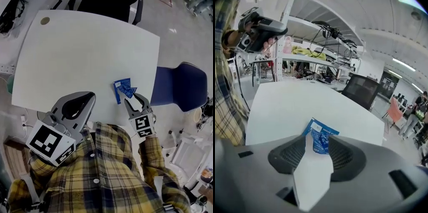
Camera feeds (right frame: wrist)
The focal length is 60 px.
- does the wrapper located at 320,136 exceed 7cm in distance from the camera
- yes
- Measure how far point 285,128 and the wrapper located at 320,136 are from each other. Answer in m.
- 0.112m
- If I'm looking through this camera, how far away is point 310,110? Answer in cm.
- 27.4cm
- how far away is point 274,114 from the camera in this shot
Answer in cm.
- 20.0cm
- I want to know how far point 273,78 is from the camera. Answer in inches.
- 61.8in
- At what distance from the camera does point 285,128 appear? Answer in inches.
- 6.9in
